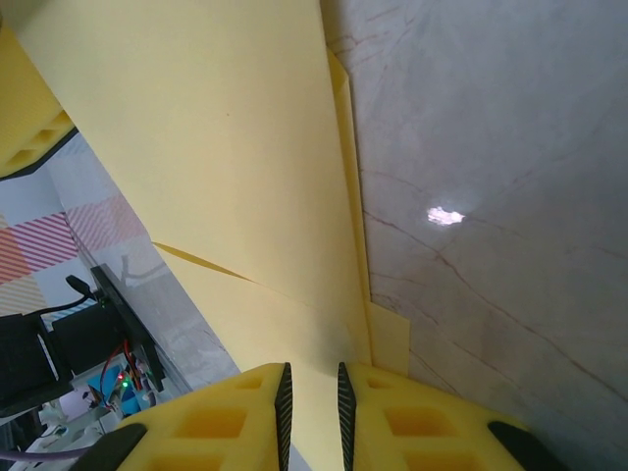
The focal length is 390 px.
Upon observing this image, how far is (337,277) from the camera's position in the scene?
0.080m

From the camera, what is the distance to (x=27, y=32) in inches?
4.29

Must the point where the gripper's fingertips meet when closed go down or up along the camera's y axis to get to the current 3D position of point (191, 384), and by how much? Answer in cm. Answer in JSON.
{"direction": "down", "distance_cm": 7.1}

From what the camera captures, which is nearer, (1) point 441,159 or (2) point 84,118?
(1) point 441,159

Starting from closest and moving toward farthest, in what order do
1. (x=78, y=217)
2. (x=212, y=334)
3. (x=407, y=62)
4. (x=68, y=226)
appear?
1. (x=407, y=62)
2. (x=212, y=334)
3. (x=78, y=217)
4. (x=68, y=226)

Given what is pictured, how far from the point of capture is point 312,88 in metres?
0.065

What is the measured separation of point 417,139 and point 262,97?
0.032 m

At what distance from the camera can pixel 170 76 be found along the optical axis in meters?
0.094

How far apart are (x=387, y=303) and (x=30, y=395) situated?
40.0cm

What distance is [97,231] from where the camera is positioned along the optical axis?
373mm

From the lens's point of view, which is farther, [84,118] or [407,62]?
[84,118]

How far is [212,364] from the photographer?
0.207 m

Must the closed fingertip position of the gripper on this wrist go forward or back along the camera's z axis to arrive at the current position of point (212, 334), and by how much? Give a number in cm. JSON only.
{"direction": "forward", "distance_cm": 9.2}

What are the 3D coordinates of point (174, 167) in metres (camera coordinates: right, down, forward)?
(-0.039, -0.020, 0.111)

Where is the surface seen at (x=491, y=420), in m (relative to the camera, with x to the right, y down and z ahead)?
(0.030, 0.030, 0.063)

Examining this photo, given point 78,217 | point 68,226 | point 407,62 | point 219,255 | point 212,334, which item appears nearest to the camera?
point 407,62

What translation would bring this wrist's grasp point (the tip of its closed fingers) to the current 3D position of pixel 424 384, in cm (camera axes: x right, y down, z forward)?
(2.1, -0.6, -1.7)

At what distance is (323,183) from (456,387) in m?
0.045

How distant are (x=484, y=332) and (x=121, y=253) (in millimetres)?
307

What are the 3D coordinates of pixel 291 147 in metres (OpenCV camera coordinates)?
(-0.003, -0.017, 0.074)

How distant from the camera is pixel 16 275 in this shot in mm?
618

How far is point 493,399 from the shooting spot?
0.212 feet

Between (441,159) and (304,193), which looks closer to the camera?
(441,159)

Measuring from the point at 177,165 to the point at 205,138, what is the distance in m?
0.020

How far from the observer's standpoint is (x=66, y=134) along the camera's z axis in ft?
0.449

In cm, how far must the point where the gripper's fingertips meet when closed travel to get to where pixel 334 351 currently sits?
0.8
